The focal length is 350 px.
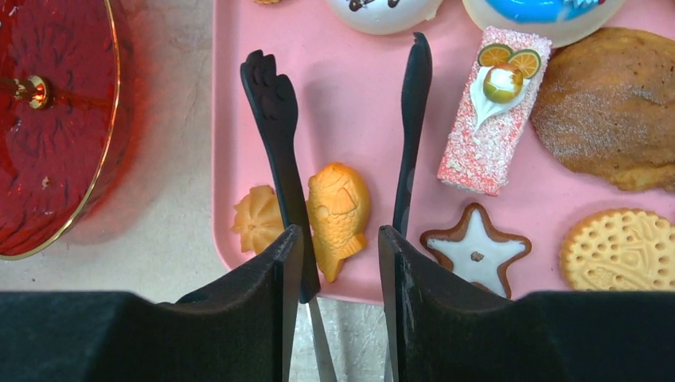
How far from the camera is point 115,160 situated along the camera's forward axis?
209mm

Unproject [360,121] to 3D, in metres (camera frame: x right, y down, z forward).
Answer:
(0.009, -0.041, 0.187)

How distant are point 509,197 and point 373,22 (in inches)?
4.15

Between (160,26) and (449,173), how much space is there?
211 millimetres

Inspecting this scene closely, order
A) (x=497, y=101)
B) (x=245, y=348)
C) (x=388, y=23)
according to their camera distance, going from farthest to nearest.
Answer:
(x=388, y=23) > (x=497, y=101) > (x=245, y=348)

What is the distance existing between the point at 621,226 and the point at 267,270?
0.495 ft

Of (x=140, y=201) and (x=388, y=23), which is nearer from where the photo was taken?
(x=388, y=23)

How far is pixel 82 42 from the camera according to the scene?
24.1cm

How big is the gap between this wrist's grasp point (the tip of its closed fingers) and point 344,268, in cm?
5.0

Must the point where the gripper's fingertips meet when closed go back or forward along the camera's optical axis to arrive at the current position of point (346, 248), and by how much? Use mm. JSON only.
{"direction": "forward", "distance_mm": 32}

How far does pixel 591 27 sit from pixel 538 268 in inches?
4.21

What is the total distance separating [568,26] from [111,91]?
0.883 feet

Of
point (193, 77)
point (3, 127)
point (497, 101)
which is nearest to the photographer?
point (497, 101)

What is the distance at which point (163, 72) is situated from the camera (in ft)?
0.75

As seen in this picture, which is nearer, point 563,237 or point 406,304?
point 406,304

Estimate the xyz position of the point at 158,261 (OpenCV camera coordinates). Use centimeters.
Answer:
(-12.9, 4.5, 23.7)

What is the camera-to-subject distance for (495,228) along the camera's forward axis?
6.63 inches

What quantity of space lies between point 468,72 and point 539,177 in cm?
6.1

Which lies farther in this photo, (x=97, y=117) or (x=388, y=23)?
(x=97, y=117)

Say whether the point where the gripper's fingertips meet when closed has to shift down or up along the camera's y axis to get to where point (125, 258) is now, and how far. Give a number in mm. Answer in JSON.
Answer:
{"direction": "down", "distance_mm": 29}

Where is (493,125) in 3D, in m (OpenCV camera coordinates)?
(0.060, -0.029, 0.138)

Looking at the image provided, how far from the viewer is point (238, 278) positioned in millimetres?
88

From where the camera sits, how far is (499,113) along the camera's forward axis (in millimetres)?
136

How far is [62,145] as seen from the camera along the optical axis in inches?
9.94

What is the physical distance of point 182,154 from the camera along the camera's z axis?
22.7 centimetres

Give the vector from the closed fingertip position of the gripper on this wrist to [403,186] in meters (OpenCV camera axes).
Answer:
(0.028, -0.020, 0.004)

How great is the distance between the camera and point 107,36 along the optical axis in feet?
0.77
